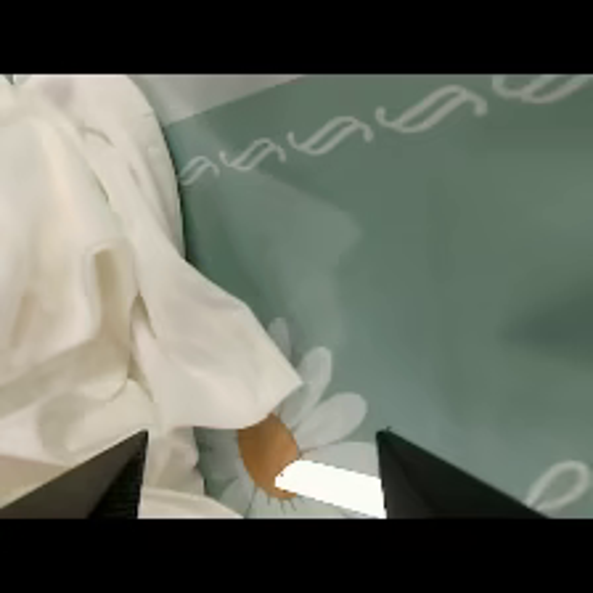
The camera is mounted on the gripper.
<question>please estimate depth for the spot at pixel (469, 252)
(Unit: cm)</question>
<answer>16.3 centimeters</answer>
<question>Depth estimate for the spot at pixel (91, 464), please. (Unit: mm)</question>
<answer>162 millimeters</answer>
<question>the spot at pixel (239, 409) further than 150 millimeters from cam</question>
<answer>Yep</answer>
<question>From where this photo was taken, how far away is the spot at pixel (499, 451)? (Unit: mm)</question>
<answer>172 millimeters</answer>
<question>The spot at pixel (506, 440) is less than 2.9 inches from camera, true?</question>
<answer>Nope</answer>
